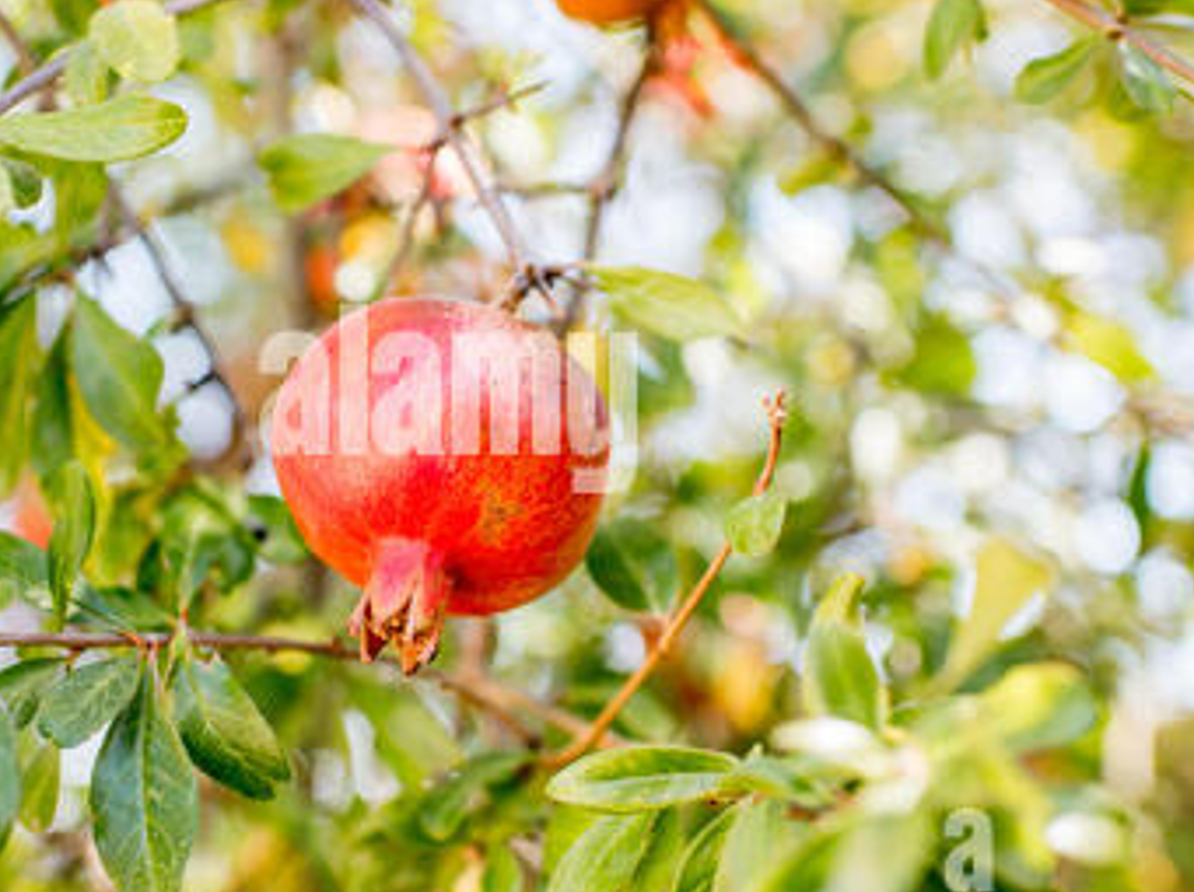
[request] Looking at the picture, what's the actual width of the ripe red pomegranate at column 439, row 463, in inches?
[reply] ~3.1 in
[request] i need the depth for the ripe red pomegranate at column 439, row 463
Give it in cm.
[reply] ~42.9 cm
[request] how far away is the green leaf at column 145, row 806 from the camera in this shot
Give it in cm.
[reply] ~42.6 cm
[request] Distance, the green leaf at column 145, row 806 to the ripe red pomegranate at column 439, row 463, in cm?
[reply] ~10.5 cm
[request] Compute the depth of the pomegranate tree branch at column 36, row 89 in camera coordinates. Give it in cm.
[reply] ~46.4 cm
